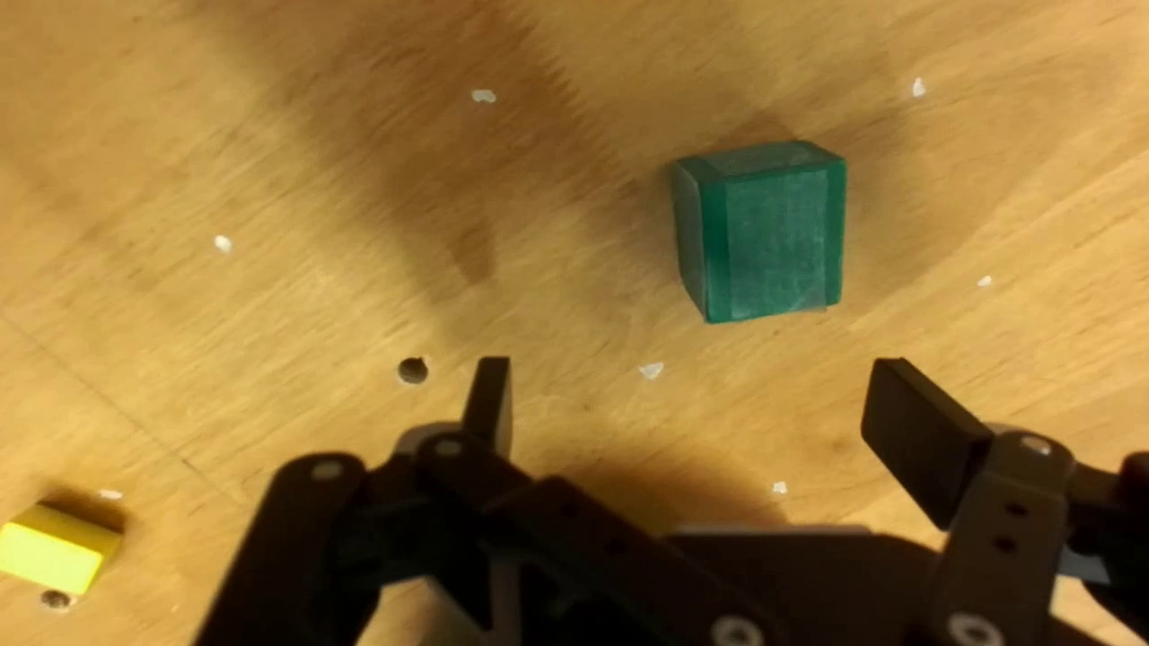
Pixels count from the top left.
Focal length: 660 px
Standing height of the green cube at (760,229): 34 mm
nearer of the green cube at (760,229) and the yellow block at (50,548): the green cube
